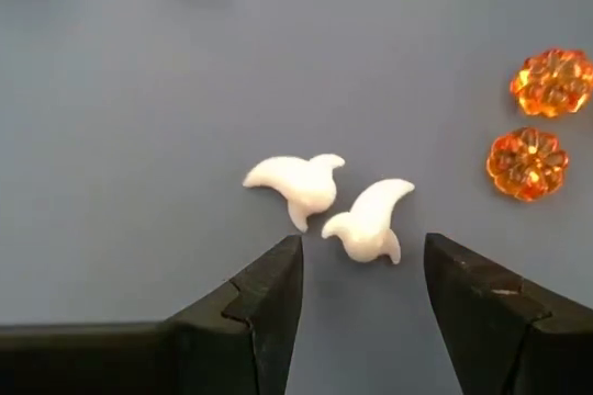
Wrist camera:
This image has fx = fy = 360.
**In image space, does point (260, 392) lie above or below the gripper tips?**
Below.

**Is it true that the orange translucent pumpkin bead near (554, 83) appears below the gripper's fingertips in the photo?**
No.

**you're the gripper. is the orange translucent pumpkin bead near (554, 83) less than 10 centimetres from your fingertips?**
Yes.

